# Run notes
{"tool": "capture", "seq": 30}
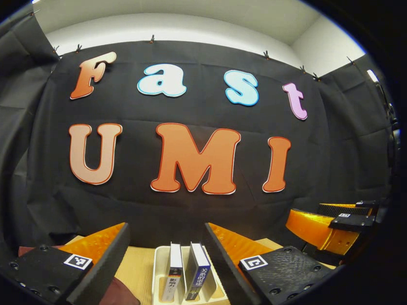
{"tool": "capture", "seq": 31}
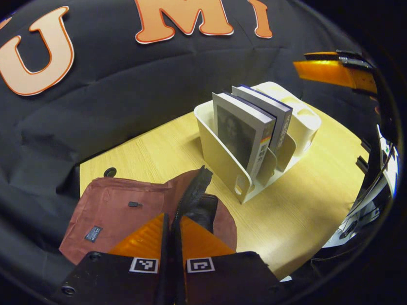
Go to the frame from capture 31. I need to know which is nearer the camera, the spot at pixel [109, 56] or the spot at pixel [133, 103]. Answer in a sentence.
In the comparison between the spot at pixel [109, 56] and the spot at pixel [133, 103], the closer to the camera is the spot at pixel [109, 56].

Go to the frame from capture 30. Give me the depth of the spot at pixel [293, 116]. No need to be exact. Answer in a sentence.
The spot at pixel [293, 116] appears at a camera distance of 847 mm.

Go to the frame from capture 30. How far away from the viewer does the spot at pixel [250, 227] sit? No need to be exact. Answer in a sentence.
The range from the camera to the spot at pixel [250, 227] is 740 mm.

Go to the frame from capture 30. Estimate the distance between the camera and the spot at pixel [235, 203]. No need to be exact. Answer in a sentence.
Looking through the camera, the spot at pixel [235, 203] is about 722 mm away.

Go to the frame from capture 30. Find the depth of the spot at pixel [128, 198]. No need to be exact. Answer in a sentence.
Seen from the camera, the spot at pixel [128, 198] lies at a depth of 608 mm.

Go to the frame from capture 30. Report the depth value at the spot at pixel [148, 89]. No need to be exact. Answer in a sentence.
Looking through the camera, the spot at pixel [148, 89] is about 657 mm away.

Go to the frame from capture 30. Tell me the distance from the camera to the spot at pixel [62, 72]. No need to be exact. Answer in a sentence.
The spot at pixel [62, 72] sits 543 mm from the camera.

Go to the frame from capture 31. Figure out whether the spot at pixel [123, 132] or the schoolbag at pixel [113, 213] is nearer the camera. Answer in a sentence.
Of the schoolbag at pixel [113, 213] and the spot at pixel [123, 132], the shallower in depth is the schoolbag at pixel [113, 213].

